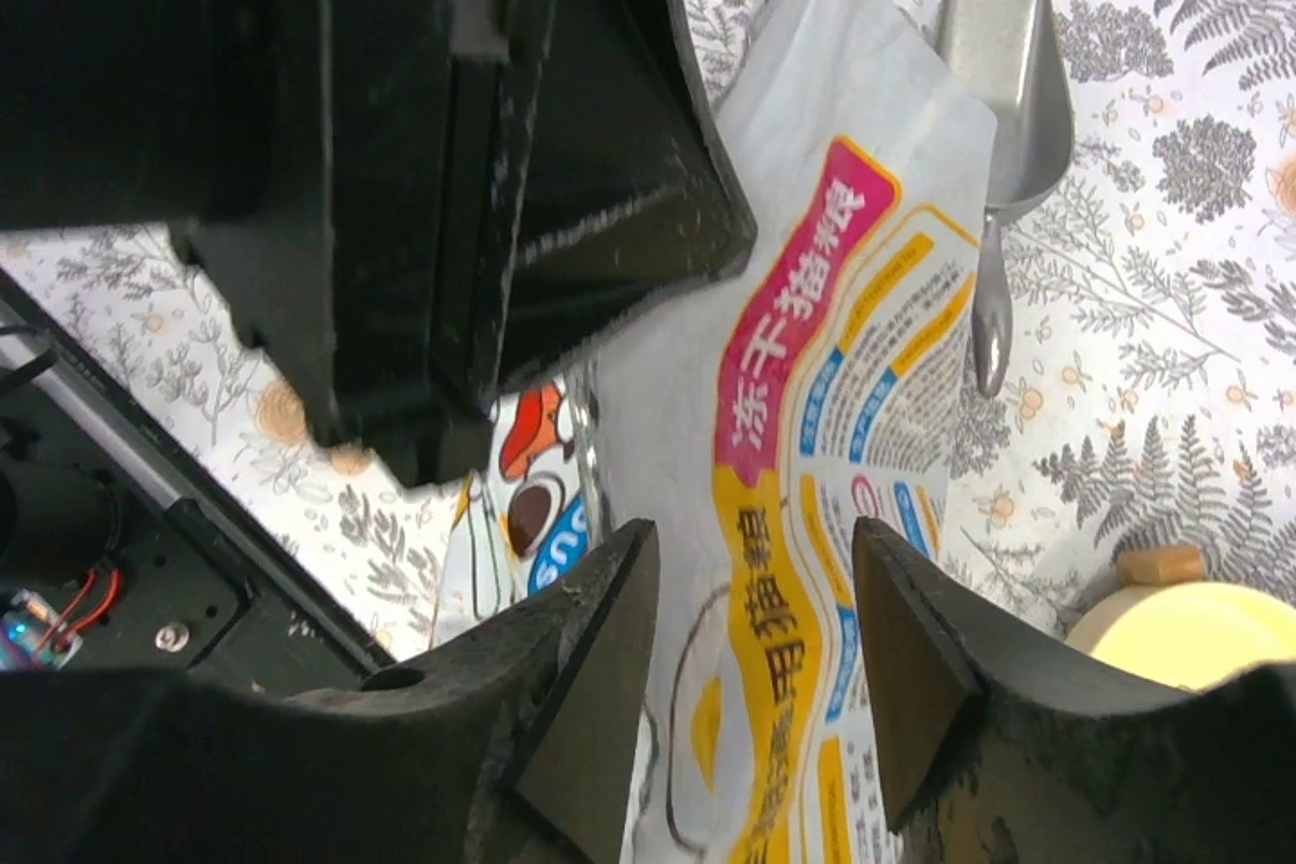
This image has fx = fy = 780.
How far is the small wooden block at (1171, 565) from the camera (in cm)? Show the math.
True size ≈ 4.2 cm
Edge pixels: (1119, 570), (1203, 563)
Apparent size = √((1203 − 1119)² + (570 − 563)²) = 84 px
Depth = focal length × true size / apparent size = 780 × 4.2 / 84 = 39.0 cm
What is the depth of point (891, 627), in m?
0.108
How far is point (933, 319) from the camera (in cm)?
23.8
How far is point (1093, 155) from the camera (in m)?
0.435
